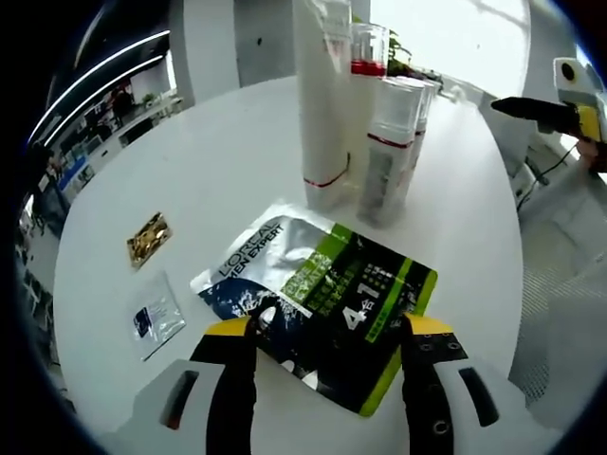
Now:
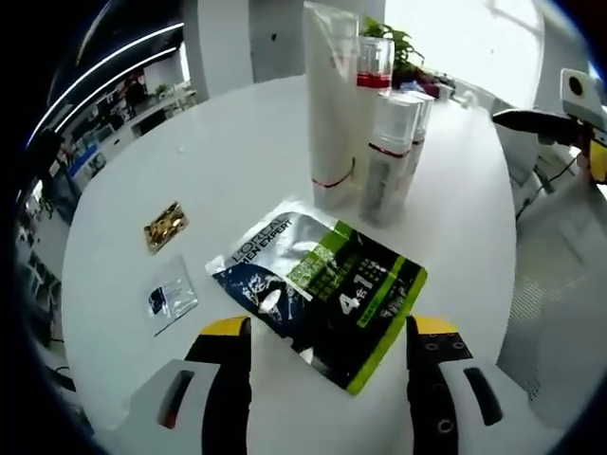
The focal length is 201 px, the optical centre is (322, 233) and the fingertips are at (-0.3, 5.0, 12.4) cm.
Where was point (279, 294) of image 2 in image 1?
[273, 311]
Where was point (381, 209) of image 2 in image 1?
[383, 208]
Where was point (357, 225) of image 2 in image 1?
[355, 226]
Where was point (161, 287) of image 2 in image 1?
[146, 307]
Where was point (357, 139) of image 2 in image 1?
[352, 132]
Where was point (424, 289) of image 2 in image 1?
[434, 293]
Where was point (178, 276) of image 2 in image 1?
[163, 295]
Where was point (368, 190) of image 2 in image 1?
[368, 187]
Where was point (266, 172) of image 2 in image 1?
[253, 175]
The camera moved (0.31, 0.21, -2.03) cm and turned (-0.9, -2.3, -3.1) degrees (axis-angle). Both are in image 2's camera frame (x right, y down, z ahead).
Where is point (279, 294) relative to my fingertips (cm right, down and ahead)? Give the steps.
Same point in image 1: (273, 311)
Lens distortion: too large to triangulate
Estimated depth ≈ 14.6 cm
Right of the camera ≈ -3.3 cm
Down from the camera ≈ 4.6 cm
From the fingertips = (right, down, depth) - fingertips = (-3.3, 4.6, 14.6) - (-0.3, 5.0, 12.4) = (-3.0, -0.4, 2.2) cm
If I closed now, would that point be between the fingertips? no
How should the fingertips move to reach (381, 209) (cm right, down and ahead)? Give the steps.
Same point in image 1: (383, 208)
Lens distortion: small
With the camera's turn undone = (383, 208) rotated by (0.9, 2.3, 3.1) degrees = (393, 208)
Disparity in x = 393 - 381 = 12 px
Pixels from centre = 393 - 322 = 71 px
Depth = (focal length · move right - pixels from centre · move ahead) / disparity = (201 · 0.31 - 71 · (-2.03)) / 12 = (62.31 - (-144.13)) / 12 = 206.44 / 12 = 17.2 cm
Right of the camera ≈ 5.3 cm
Down from the camera ≈ -2.1 cm
From the fingertips = (right, down, depth) - fingertips = (5.3, -2.1, 17.2) - (-0.3, 5.0, 12.4) = (5.6, -7.1, 4.8) cm
If I closed now, would that point be between the fingertips? no
